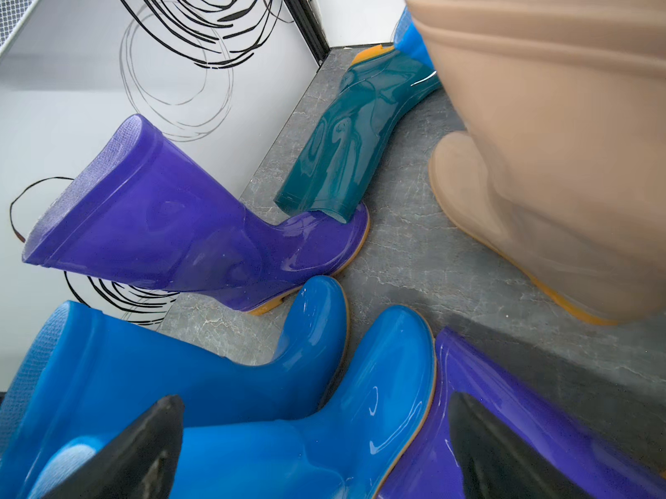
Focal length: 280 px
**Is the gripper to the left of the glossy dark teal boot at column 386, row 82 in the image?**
Yes.

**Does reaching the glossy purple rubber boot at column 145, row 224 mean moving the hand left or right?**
Left.

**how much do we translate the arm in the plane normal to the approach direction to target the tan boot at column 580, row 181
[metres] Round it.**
0.12 meters right; 0.06 meters up.

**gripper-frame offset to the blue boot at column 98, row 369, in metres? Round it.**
0.12 meters left; 0.04 meters down; 0.05 meters forward.

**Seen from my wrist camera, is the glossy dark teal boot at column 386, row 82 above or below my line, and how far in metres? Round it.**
0.11 meters up.

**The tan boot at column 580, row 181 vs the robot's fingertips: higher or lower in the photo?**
Higher.

